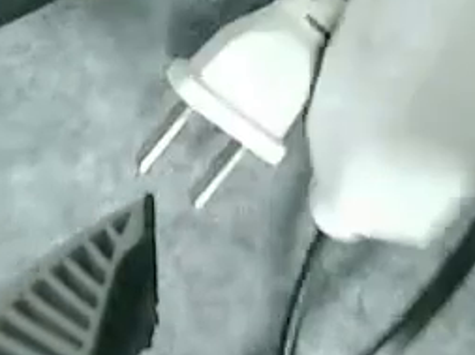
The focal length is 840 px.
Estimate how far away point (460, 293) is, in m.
0.169
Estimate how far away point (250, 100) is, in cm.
14.8
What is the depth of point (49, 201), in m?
0.168
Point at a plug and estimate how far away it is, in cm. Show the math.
Location: (252, 76)
Edge pixels: (204, 45), (311, 91)
Apparent size = sqrt((311 - 204)^2 + (91 - 45)^2) = 116 px
Real size: about 2.0 cm
Depth = focal length * real size / apparent size = 840 * 2.0 / 116 = 14.5 cm
